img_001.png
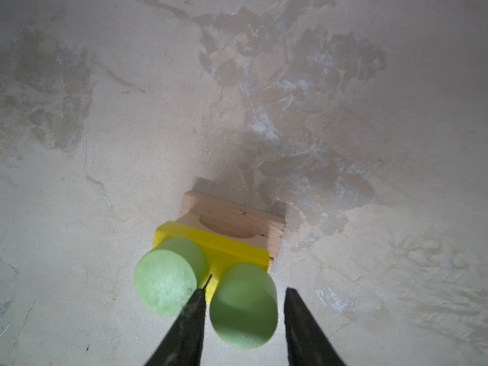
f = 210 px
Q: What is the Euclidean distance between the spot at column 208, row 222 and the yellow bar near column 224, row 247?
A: 1.8 inches
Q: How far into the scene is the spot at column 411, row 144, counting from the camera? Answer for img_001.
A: 5.7 inches
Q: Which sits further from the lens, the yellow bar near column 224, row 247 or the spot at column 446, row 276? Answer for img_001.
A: The spot at column 446, row 276
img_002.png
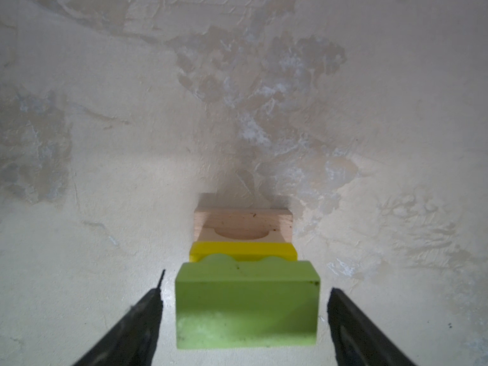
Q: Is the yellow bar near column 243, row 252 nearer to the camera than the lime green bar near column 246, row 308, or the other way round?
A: The lime green bar
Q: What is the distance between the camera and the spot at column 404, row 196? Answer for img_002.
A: 7.1 inches
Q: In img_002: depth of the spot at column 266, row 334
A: 3.6 inches
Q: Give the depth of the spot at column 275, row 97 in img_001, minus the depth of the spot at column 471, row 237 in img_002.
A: -1.3 inches
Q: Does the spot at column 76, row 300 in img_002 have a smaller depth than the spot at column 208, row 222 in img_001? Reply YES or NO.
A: NO
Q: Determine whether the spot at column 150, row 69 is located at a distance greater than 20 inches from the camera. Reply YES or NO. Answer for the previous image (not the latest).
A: NO
